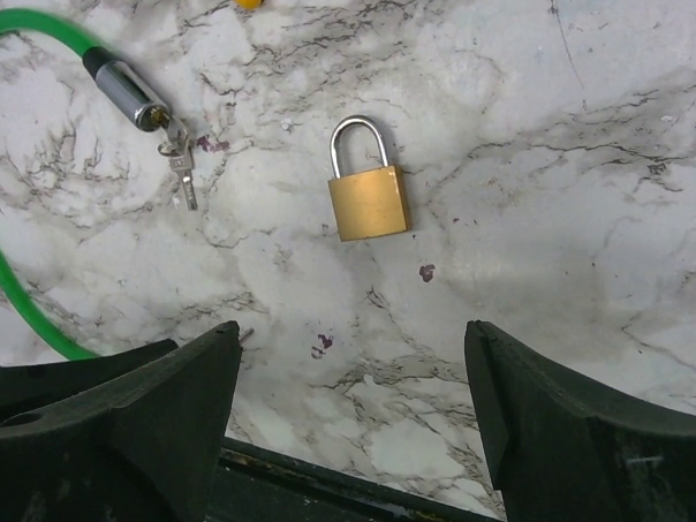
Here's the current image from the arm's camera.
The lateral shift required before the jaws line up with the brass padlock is 0.5 centimetres right.
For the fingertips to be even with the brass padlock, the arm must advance 8.1 centimetres.
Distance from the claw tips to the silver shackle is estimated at 10.9 centimetres.
